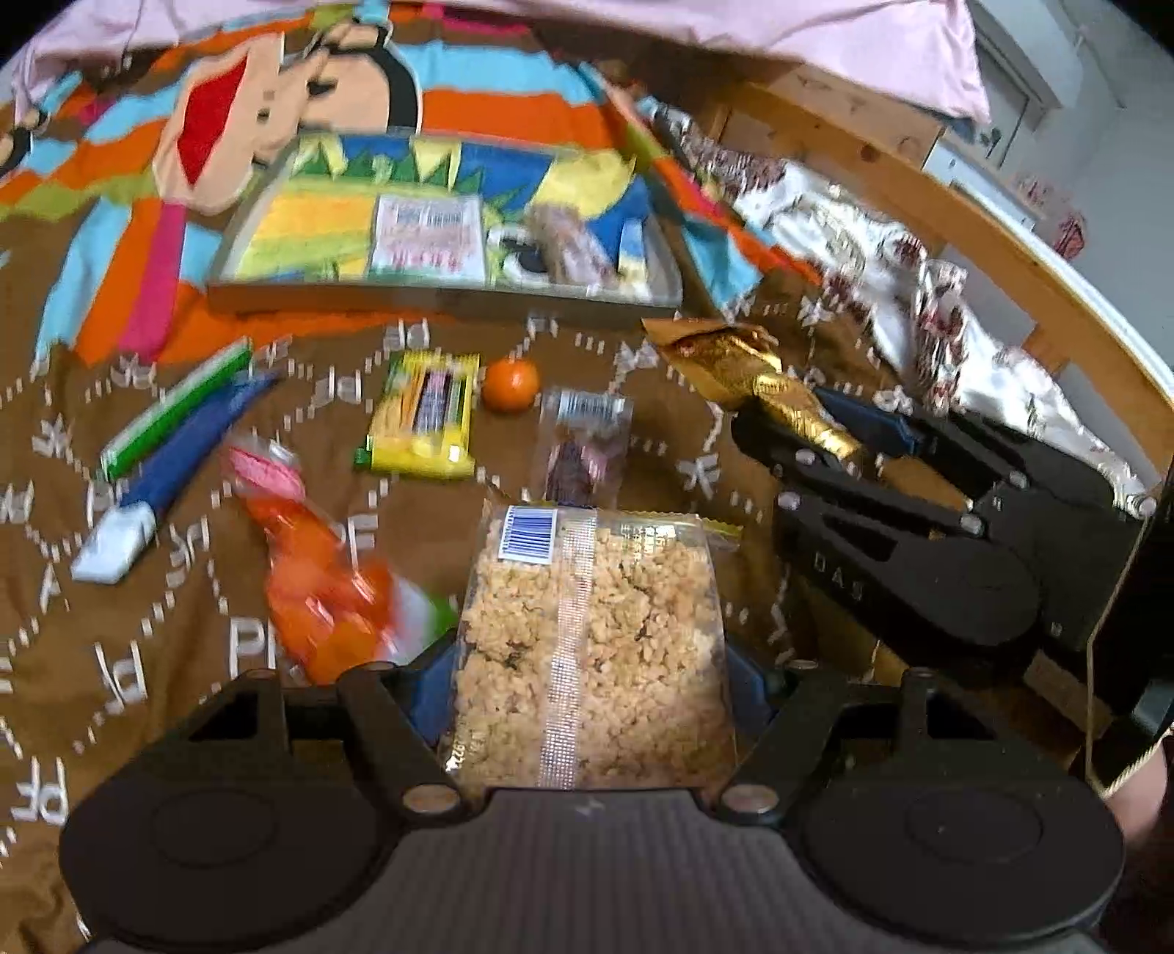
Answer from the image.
[request] From this photo, how wide is the orange near x=511, y=379?
(A) 5.1 cm
(B) 3.3 cm
(C) 8.0 cm
[reply] B
[request] How far from the camera would you say the wooden bed rail is?
(A) 238.7 cm
(B) 84.7 cm
(C) 50.4 cm
(D) 142.2 cm
[reply] C
[request] Give me the range from the camera to the yellow cracker packet near x=417, y=432.
(A) 50.2 cm
(B) 97.6 cm
(C) 25.9 cm
[reply] C
[request] Roughly how far is the wooden bed rail near x=850, y=160 from the orange near x=511, y=379 in the actual scene?
(A) 9.0 cm
(B) 29.7 cm
(C) 54.0 cm
(D) 16.3 cm
[reply] C
